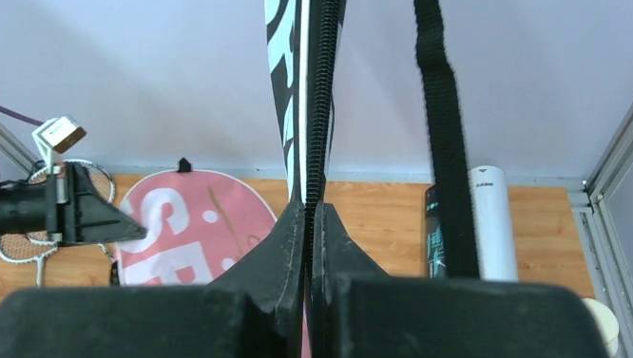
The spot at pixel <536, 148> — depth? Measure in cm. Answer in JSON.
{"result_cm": 68}
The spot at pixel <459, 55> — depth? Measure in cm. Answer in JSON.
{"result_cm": 56}
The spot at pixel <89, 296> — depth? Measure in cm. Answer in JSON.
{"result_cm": 3}
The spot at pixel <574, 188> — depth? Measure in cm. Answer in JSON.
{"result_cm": 72}
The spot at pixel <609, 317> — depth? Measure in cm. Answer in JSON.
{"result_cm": 43}
